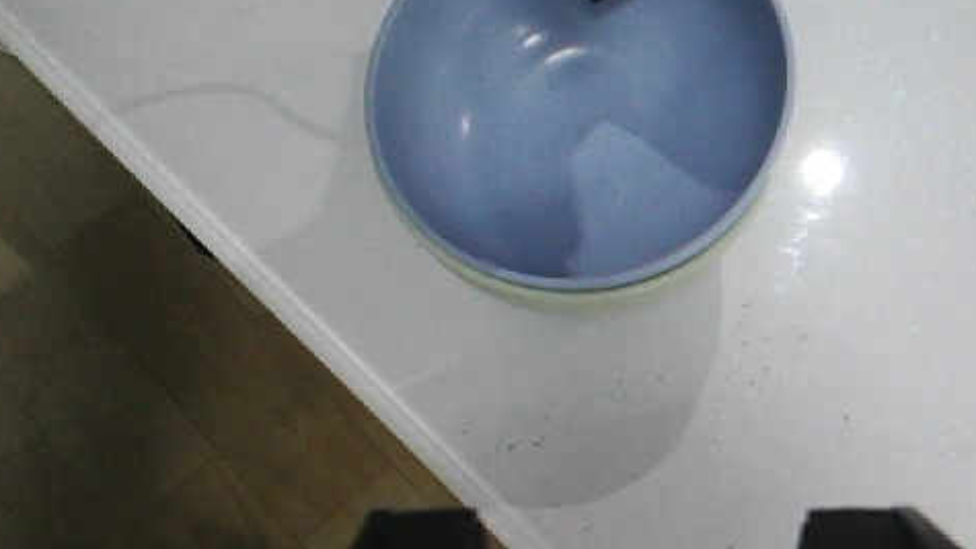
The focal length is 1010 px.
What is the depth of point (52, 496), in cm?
112.5
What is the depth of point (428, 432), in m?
0.34
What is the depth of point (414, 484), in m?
1.12
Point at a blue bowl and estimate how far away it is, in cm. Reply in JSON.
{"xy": [574, 142], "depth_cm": 36.9}
